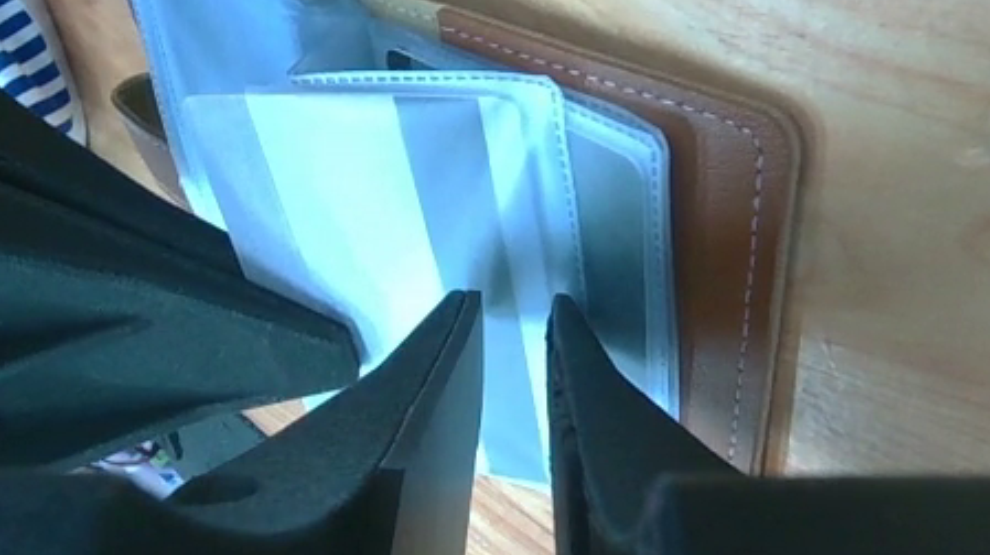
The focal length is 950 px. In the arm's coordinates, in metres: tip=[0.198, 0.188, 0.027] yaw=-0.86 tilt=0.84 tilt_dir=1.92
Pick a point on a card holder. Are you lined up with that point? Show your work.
Card holder: at (733, 137)
Where the gripper would land if lowered vertically: (524, 302)
Error right in the image ~ 0.028 m
Error up in the image ~ 0.039 m
Image right, in the arm's axes = (cos(yaw), sin(yaw)) = (cos(-0.86), sin(-0.86)) = (0.652, -0.758)
Image up, in the arm's axes = (-sin(yaw), cos(yaw)) = (0.758, 0.652)
Move = error right * image right + error up * image up = 0.028 * (0.652, -0.758) + 0.039 * (0.758, 0.652) = (0.048, 0.004) m
Target = tip + move = (0.198, 0.188) + (0.048, 0.004) = (0.246, 0.192) m
Length of the move = sqrt(0.048**2 + 0.004**2) = 0.048 m
Lined up (within 0.02 m)? 0.048 >= 0.02, so no
